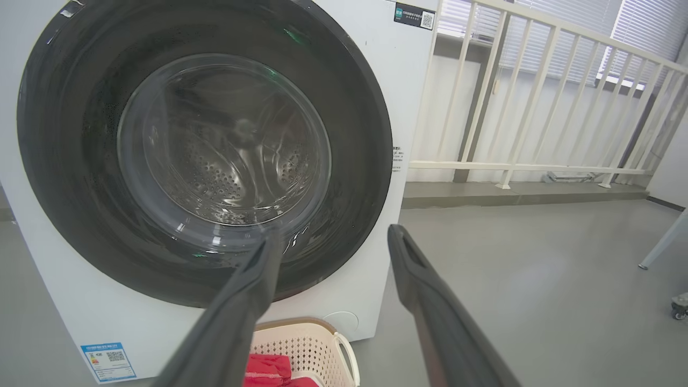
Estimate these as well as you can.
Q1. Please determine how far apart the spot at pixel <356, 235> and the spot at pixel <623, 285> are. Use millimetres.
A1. 1251 millimetres

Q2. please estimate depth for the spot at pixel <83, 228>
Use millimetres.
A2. 342 millimetres

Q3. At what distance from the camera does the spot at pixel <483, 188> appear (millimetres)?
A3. 1765 millimetres

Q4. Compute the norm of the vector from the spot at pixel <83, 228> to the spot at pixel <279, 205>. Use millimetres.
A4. 276 millimetres

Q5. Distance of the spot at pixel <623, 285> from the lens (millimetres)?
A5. 1009 millimetres

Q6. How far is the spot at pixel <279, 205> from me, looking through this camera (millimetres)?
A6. 480 millimetres

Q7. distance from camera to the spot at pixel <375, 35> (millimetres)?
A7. 377 millimetres

